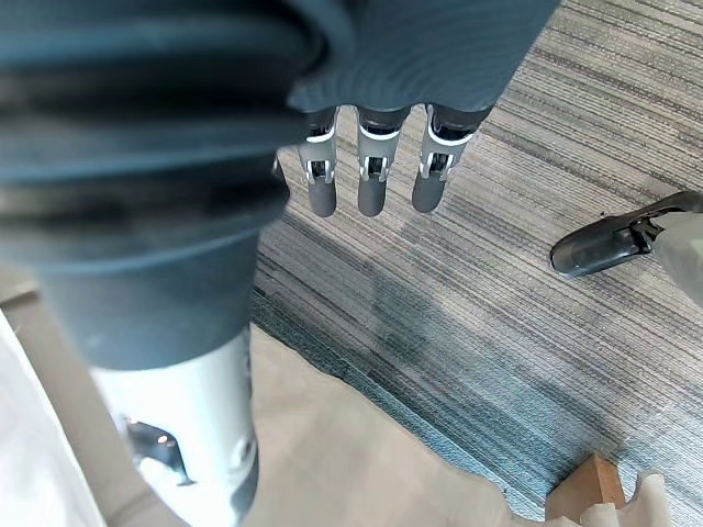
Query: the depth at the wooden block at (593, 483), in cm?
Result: 53.1 cm
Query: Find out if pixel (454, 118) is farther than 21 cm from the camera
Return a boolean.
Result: false
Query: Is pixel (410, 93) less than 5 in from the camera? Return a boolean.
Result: true
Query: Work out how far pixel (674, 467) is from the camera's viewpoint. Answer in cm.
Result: 52.6 cm
